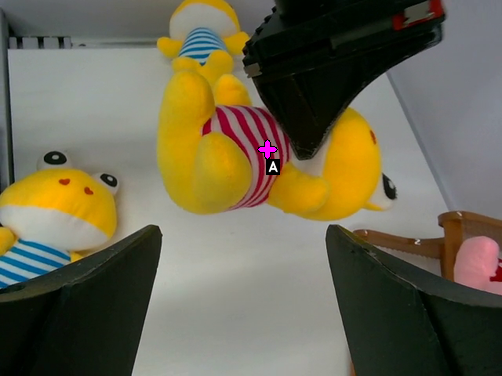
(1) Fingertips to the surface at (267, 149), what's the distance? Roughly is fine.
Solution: Approx. 71 mm.
